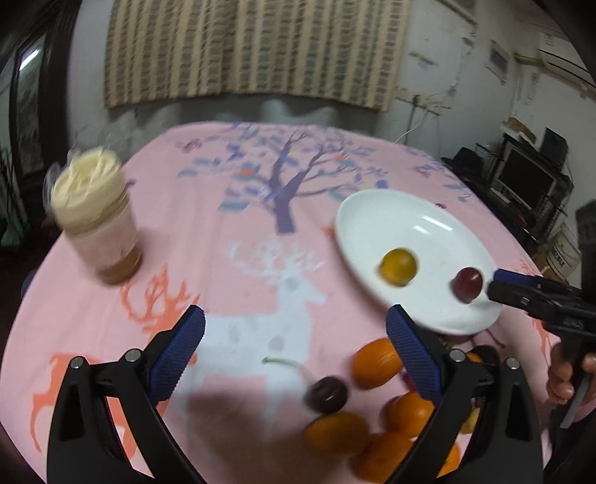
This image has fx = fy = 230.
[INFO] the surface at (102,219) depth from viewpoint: 5.5 inches.
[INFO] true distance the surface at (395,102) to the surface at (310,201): 42.5 inches.
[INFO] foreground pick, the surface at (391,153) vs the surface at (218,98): The surface at (391,153).
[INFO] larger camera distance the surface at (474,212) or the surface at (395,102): The surface at (395,102).
